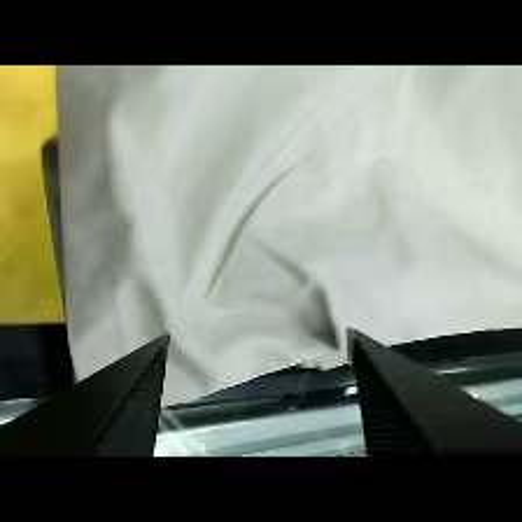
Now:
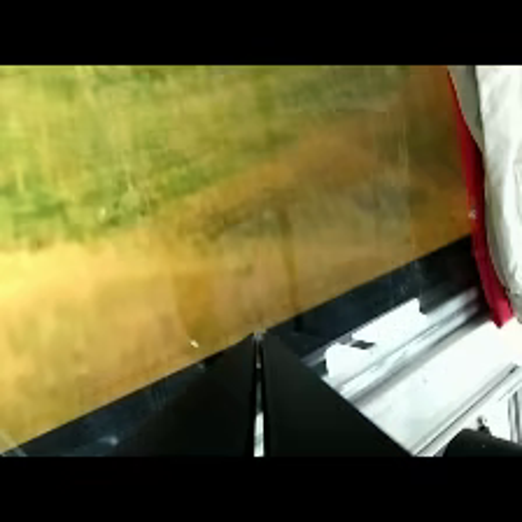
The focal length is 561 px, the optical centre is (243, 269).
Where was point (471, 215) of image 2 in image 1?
out of view
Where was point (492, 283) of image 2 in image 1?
out of view
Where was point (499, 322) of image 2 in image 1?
out of view
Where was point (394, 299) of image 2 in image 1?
out of view
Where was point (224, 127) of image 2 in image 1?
out of view
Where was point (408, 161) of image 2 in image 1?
out of view
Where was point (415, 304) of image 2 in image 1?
out of view
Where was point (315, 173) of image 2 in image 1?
out of view
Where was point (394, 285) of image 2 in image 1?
out of view
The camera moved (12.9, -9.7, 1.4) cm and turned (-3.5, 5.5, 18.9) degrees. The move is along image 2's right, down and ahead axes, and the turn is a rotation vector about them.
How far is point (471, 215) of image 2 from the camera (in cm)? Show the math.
Match in image 1: out of view, so can't triangulate
Depth by eye ≈ 62.3 cm
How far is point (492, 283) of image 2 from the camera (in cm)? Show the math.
Match in image 1: out of view, so can't triangulate
Depth by eye ≈ 64.5 cm
